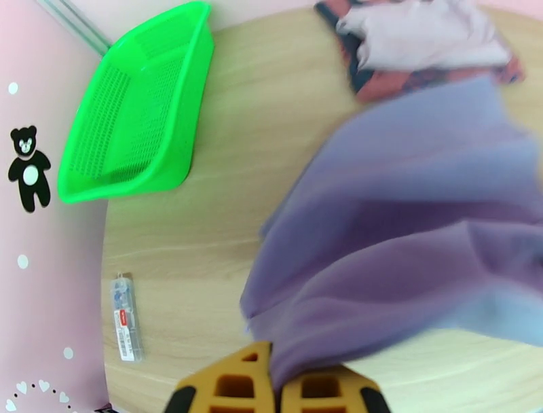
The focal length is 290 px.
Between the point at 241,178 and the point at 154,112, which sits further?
the point at 154,112

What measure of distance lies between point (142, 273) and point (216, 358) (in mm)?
163

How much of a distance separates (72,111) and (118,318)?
383 mm

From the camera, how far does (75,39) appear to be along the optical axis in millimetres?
379

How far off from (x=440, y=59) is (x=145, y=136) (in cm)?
46.7

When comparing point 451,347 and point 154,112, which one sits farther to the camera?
point 154,112

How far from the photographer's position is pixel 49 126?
0.357 m

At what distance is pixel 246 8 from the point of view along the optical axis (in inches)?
16.90

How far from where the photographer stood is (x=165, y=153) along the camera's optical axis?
0.959 feet

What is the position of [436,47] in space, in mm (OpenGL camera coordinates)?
(220, 224, -285)

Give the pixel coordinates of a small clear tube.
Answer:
[125,326]

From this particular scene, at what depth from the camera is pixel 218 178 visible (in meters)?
0.372

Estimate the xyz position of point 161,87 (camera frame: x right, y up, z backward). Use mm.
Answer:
(-210, 232, -461)

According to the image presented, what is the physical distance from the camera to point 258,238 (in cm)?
33.1

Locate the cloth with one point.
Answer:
(407, 225)

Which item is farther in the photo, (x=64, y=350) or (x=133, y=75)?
(x=133, y=75)

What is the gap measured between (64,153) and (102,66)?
199 millimetres

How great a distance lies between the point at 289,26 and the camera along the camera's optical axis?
0.421 meters

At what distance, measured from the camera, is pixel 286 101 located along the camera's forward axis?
0.374 meters
